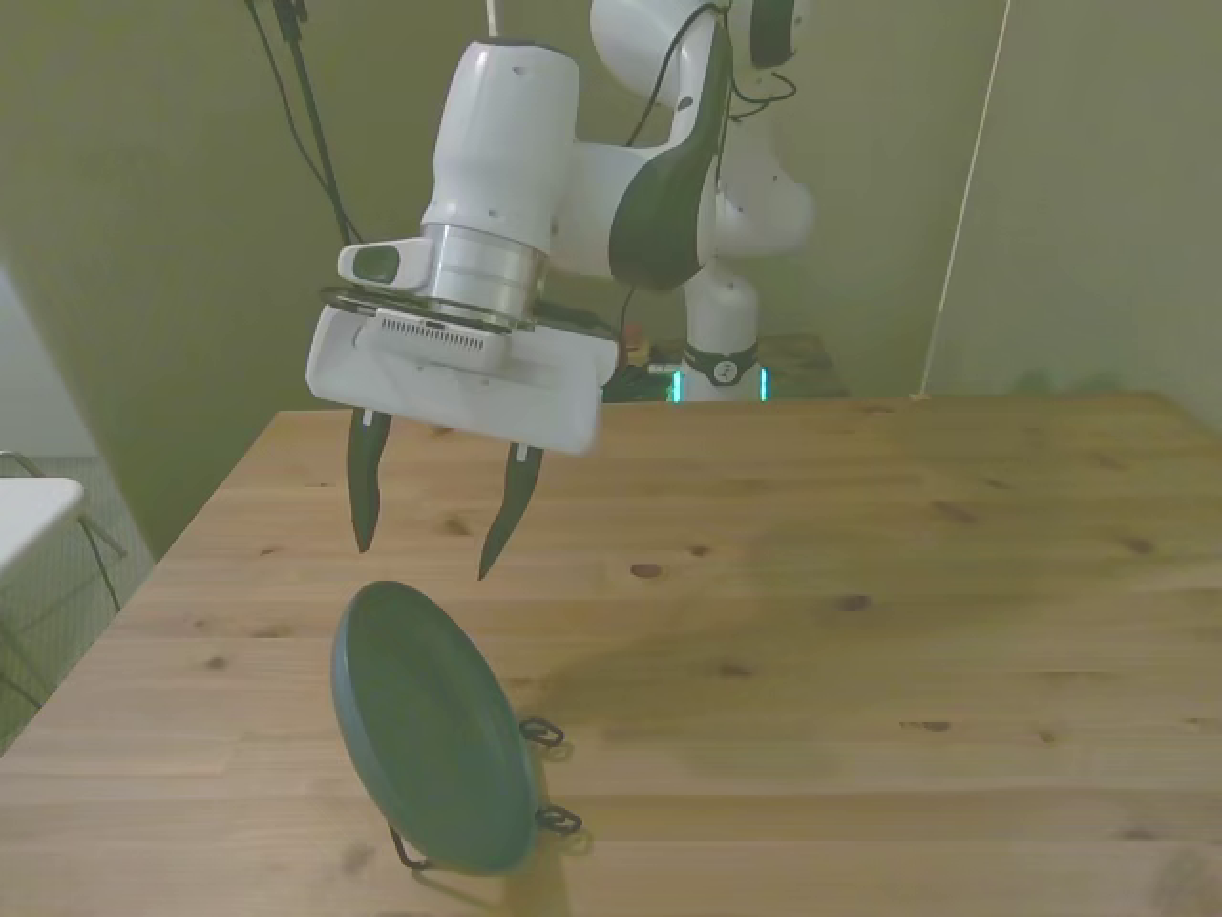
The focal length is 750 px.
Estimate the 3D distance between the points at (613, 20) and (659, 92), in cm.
6.7
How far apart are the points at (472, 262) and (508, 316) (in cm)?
4.1
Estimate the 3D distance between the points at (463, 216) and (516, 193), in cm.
3.6
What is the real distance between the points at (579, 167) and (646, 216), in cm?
6.6
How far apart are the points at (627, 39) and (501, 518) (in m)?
0.417
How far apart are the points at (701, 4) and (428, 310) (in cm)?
34.9
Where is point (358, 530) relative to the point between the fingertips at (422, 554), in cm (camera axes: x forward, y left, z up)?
-0.9, 4.2, 1.8
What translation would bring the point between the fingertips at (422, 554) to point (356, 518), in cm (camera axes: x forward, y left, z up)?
-0.9, 4.3, 2.6
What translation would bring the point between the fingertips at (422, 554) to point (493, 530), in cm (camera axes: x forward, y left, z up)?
-1.6, -5.1, 1.9
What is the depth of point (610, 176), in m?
0.517
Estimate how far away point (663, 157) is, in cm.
51.8
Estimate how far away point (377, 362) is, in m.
0.494
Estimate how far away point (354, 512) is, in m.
0.508
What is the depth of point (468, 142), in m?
0.456
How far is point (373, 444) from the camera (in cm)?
50.4
